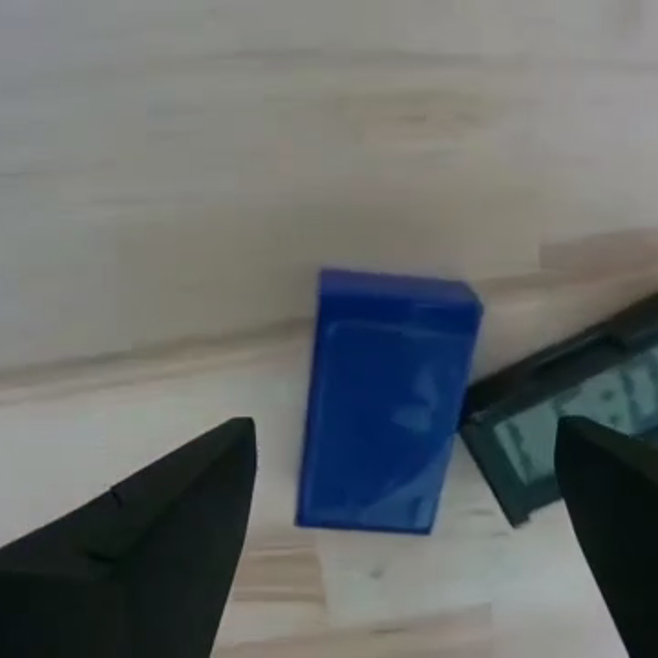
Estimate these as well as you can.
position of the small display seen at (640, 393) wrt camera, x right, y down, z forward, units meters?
0.064, 0.013, 0.132

